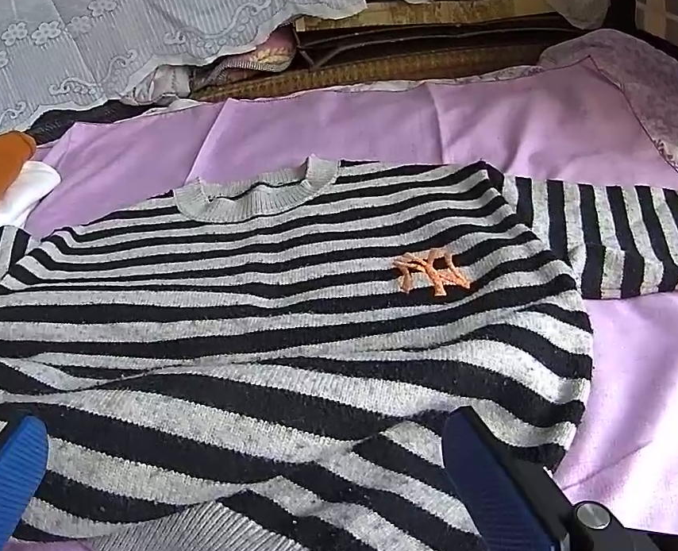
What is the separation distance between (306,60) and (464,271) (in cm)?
58.6

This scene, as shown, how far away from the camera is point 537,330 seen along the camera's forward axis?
0.225 meters

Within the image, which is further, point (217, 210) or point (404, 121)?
point (404, 121)

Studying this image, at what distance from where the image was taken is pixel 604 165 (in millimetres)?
399

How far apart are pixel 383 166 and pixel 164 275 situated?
218 mm

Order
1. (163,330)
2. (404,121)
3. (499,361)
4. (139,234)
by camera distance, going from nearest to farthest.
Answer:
(499,361) → (163,330) → (139,234) → (404,121)

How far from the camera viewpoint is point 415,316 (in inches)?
10.83

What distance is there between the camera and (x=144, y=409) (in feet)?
0.551

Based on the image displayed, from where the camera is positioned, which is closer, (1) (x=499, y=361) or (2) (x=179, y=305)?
(1) (x=499, y=361)

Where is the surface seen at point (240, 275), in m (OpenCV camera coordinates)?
(-0.068, 0.000, 0.335)

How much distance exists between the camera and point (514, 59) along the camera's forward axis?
0.691 metres

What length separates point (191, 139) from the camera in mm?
545

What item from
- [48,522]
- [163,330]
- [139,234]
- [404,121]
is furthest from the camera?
[404,121]

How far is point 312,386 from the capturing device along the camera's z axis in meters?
0.184

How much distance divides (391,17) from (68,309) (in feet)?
1.997

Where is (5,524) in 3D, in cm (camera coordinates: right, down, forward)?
(-6.4, 5.1, 7.2)

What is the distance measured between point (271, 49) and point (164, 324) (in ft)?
1.821

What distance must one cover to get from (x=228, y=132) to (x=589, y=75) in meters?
0.447

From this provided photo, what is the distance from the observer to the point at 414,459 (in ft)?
0.684

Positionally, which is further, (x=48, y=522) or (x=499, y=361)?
(x=499, y=361)

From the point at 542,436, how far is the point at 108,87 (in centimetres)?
77.6

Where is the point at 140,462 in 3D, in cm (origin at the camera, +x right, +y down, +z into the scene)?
(-7.0, 6.9, 15.9)

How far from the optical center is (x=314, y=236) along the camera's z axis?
0.364 m
